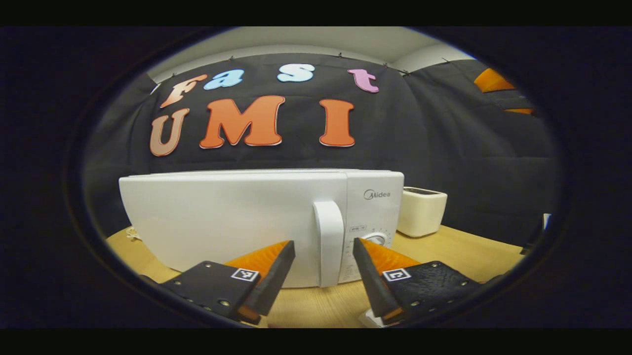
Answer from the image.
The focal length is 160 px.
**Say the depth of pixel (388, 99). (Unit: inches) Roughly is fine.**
The z-distance from the camera to pixel (388, 99) is 28 in.

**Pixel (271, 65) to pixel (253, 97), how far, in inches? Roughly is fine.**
The Euclidean distance from pixel (271, 65) to pixel (253, 97) measures 9 in.

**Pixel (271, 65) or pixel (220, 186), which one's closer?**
Between pixel (220, 186) and pixel (271, 65), the lens is nearest to pixel (220, 186).

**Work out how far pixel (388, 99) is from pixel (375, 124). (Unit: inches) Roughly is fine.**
The 3D distance between pixel (388, 99) and pixel (375, 124) comes to 9 in.

